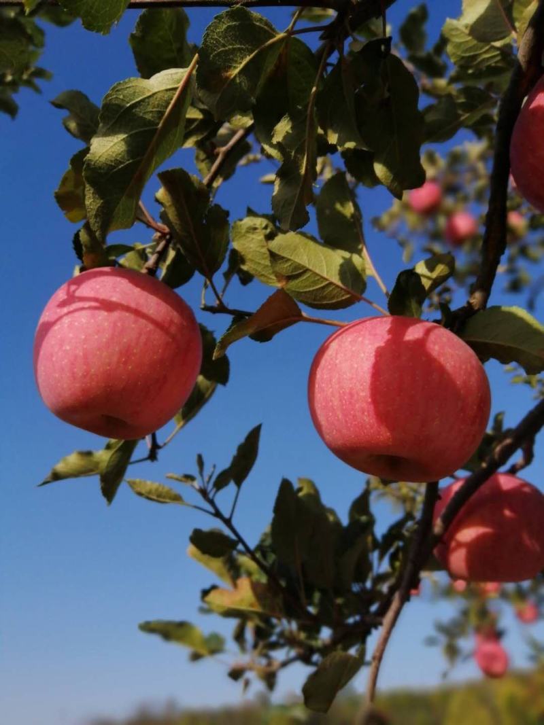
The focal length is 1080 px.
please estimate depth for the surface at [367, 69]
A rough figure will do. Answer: 509 mm
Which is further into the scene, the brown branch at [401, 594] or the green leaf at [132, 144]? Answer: the brown branch
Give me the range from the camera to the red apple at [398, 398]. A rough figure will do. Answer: 469 mm
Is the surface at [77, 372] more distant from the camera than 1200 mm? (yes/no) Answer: no
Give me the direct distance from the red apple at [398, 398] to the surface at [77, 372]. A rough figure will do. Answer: 152 mm
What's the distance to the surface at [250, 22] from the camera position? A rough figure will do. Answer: 468 mm
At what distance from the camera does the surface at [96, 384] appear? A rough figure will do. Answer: 509 mm
